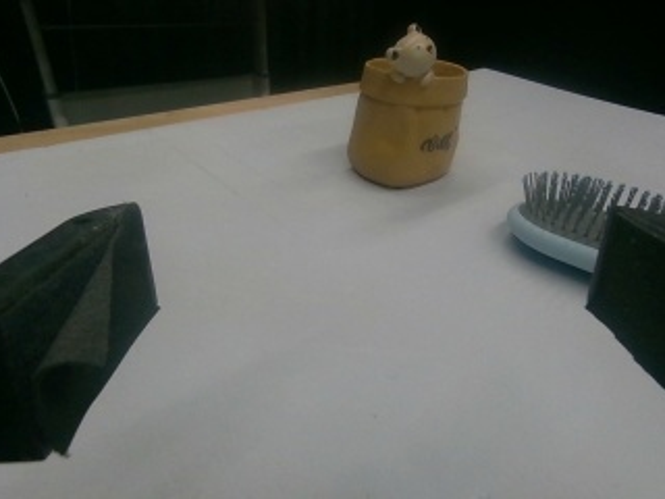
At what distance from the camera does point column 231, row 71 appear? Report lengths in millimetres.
1814 millimeters
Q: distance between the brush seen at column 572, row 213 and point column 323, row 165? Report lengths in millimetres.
187 millimeters
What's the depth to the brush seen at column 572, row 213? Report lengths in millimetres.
249 millimeters
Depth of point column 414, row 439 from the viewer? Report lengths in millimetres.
160 millimeters
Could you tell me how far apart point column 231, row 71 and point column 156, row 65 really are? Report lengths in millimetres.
286 millimeters
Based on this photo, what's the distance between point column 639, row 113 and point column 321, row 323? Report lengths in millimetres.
550 millimeters
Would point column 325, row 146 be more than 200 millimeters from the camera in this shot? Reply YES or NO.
YES
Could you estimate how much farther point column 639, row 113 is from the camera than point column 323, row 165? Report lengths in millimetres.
181 millimeters
